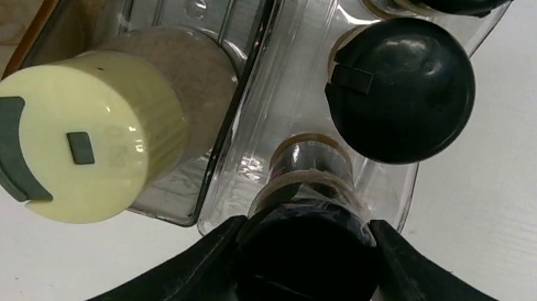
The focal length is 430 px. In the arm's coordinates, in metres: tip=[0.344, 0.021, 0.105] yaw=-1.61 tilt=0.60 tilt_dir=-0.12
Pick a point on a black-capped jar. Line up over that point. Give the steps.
Black-capped jar: pixel (305, 276)
Spot straight below the gripper: (309, 227)
Error right in the picture ≈ -0.001 m
Error up in the picture ≈ 0.000 m
Picture right, in the arm's axes = (cos(yaw), sin(yaw)) = (cos(-1.61), sin(-1.61)) = (-0.039, -0.999)
Picture up, in the arm's axes = (-sin(yaw), cos(yaw)) = (0.999, -0.039)
Move = error right · picture right + error up · picture up = -0.001 · (-0.039, -0.999) + 0.000 · (0.999, -0.039) = (0.000, 0.001) m
New position = tip + move = (0.344, 0.021) + (0.000, 0.001) = (0.344, 0.022) m
Length of the move = √(0.000² + 0.001²) = 0.001 m
Lined up before the move (within 0.02 m)? 0.001 < 0.02, so yes
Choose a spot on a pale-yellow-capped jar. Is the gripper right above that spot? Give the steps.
Pale-yellow-capped jar: pixel (84, 138)
Spot straight below the gripper: (309, 227)
Error right in the picture ≈ -0.061 m
Error up in the picture ≈ 0.036 m
Picture right, in the arm's axes = (cos(yaw), sin(yaw)) = (cos(-1.61), sin(-1.61)) = (-0.039, -0.999)
Picture up, in the arm's axes = (-sin(yaw), cos(yaw)) = (0.999, -0.039)
Move = error right · picture right + error up · picture up = -0.061 · (-0.039, -0.999) + 0.036 · (0.999, -0.039) = (0.038, 0.060) m
New position = tip + move = (0.344, 0.021) + (0.038, 0.060) = (0.382, 0.081) m
Length of the move = √(0.038² + 0.060²) = 0.071 m
Lined up (within 0.02 m)? 0.071 ≥ 0.02, so no
